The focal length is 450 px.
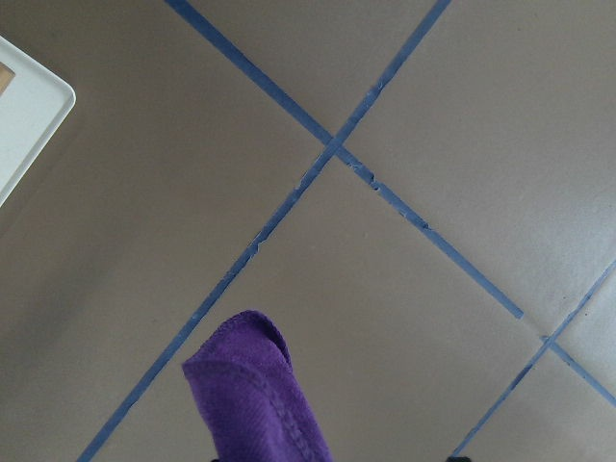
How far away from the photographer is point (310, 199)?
0.385 metres

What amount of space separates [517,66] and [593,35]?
93mm

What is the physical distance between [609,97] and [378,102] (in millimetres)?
271

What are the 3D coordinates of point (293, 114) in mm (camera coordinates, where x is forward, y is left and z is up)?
(355, 12, 95)

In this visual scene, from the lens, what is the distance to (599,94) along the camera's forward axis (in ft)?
1.499

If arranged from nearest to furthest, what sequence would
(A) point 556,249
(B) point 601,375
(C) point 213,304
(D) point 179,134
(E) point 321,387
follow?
1. (D) point 179,134
2. (C) point 213,304
3. (E) point 321,387
4. (A) point 556,249
5. (B) point 601,375

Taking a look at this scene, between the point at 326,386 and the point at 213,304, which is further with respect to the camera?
the point at 326,386

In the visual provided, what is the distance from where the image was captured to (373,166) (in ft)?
1.297

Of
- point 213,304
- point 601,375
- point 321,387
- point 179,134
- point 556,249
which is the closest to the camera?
point 179,134

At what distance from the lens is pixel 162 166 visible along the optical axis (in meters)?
0.334

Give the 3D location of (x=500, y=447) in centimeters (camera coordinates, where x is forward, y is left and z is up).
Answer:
(60.1, -25.9, -28.7)

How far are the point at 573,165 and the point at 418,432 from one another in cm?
35.0

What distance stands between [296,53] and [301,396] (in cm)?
25.3

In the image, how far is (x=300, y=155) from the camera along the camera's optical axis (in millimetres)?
369

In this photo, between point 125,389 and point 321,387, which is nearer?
point 125,389

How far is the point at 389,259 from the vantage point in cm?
43.5

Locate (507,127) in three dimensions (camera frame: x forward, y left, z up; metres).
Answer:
(0.431, -0.192, 0.102)

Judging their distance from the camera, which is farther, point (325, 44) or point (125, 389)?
point (125, 389)

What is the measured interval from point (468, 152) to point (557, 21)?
14.3 cm

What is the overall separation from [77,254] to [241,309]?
13.9 cm

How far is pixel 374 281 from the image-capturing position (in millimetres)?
438

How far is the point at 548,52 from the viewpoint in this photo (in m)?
0.418

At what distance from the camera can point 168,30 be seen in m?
0.306
